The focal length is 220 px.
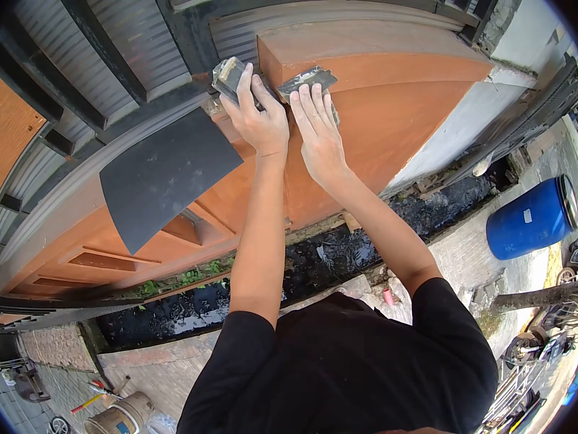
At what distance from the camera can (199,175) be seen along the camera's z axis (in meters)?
0.358

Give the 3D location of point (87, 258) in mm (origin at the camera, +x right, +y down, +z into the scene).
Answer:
(-803, 167, 605)

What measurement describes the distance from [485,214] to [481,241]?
0.907ft

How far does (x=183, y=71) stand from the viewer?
0.284 metres

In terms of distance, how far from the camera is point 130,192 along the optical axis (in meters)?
0.347

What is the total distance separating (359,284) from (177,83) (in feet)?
4.888

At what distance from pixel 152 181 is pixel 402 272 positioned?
487mm

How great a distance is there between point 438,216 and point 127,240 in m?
2.334

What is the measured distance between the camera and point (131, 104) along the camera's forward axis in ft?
0.882

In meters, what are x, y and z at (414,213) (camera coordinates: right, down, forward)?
(1.166, -0.036, 1.840)

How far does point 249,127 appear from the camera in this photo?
30.2 cm

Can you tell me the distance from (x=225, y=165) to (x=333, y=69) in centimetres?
23.9

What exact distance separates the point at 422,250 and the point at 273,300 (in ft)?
0.899

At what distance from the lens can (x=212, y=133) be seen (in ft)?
1.226

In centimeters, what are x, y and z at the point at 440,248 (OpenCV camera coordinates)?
(116.1, 23.8, 140.6)

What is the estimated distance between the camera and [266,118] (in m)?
0.304

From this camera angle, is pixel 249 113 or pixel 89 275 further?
pixel 89 275

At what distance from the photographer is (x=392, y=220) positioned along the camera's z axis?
1.210 feet

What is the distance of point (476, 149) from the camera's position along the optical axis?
1.310 metres
